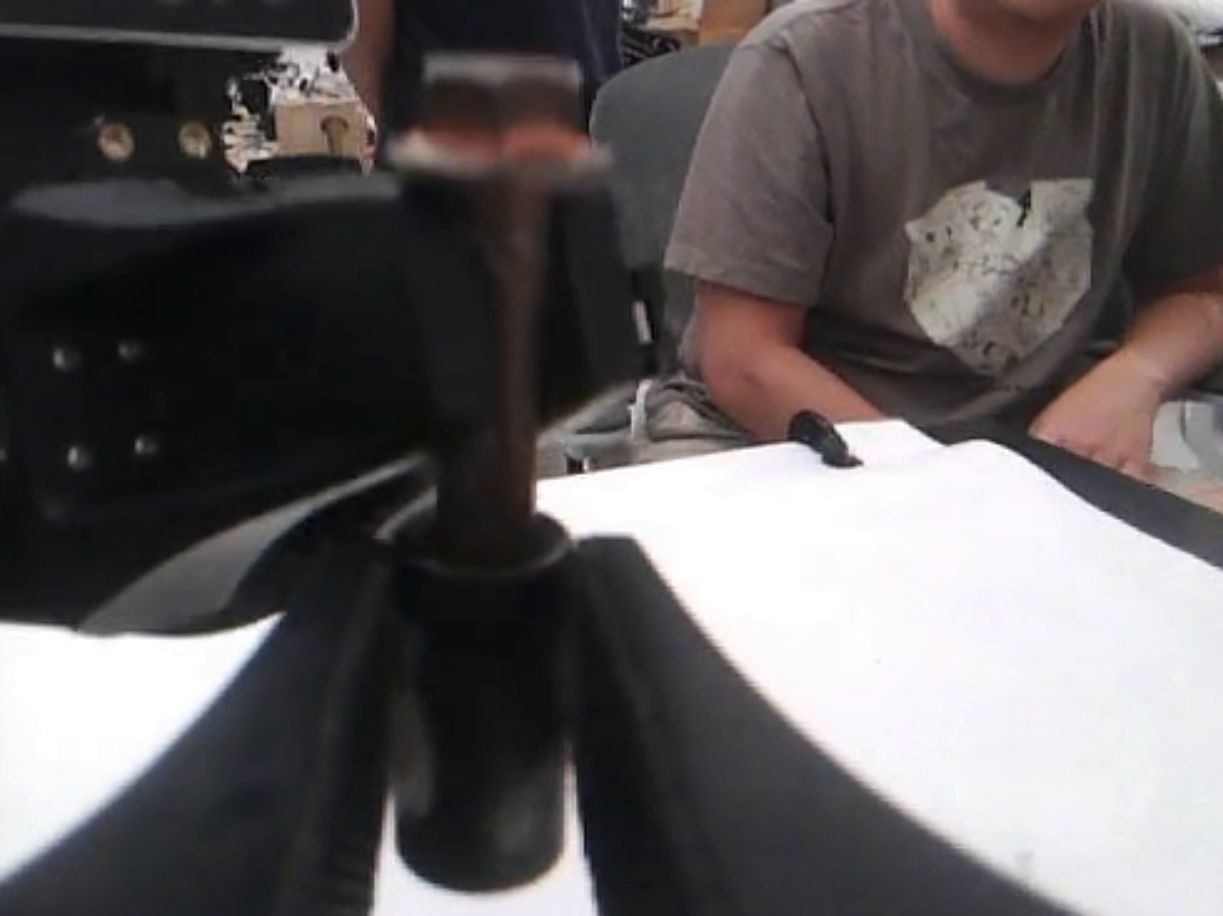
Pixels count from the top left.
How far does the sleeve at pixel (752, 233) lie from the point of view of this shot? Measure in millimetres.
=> 936 mm.
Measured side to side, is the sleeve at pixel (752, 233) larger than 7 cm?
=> Yes.
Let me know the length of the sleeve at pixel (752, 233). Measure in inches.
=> 7.0 in.
